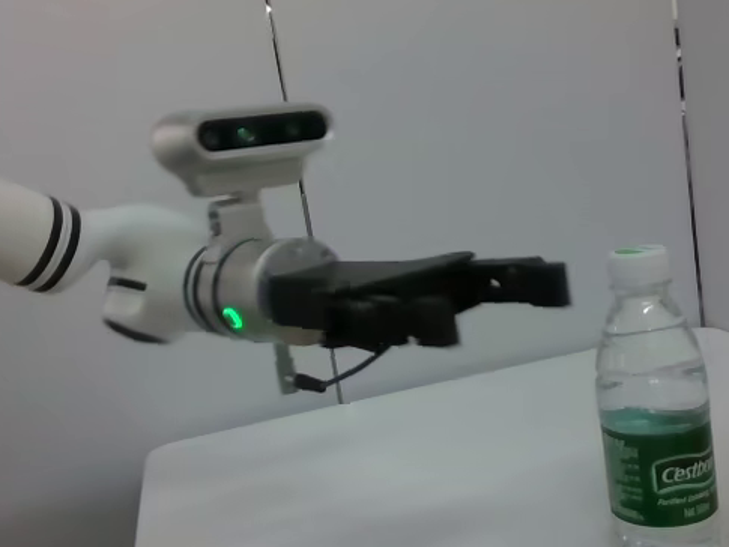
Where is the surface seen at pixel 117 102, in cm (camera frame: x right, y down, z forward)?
(-22.0, -15.2, 83.9)

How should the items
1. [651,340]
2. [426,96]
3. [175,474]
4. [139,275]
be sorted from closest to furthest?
[651,340]
[139,275]
[175,474]
[426,96]

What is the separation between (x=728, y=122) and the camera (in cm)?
86.8

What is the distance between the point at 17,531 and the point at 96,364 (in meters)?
0.172

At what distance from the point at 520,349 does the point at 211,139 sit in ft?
1.793

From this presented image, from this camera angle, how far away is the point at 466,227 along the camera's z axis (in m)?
0.915

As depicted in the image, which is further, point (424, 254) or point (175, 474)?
point (424, 254)

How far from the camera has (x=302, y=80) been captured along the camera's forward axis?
2.852 feet

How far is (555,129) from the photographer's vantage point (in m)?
0.917

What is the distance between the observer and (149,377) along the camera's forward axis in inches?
34.29

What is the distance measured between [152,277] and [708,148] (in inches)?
23.99

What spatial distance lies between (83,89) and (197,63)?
102 millimetres

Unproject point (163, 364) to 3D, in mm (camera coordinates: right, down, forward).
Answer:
(-190, 87, 872)

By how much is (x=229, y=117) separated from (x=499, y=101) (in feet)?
1.591

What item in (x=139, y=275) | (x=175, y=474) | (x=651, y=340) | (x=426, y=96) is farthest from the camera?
(x=426, y=96)

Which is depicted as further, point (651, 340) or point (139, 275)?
point (139, 275)

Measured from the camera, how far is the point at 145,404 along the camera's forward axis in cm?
87.2

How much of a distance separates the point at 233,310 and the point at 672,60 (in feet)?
2.045

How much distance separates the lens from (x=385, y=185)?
0.898 metres

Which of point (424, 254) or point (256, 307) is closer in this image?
point (256, 307)

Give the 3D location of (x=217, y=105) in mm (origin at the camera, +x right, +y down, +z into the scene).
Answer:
(-135, -154, 859)

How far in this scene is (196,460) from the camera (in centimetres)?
80.3

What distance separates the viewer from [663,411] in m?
0.471
